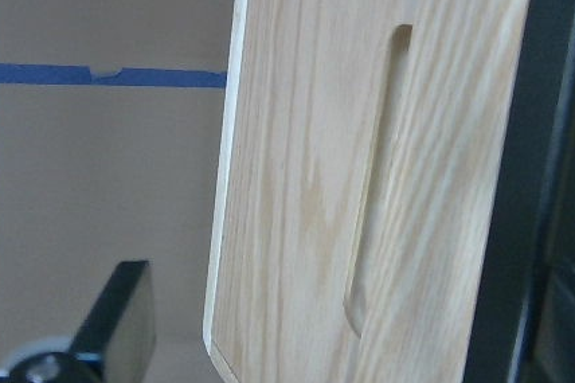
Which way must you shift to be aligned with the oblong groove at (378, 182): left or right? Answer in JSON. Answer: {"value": "right"}
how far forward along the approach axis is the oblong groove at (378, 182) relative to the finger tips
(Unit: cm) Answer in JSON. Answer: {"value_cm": 8.1}
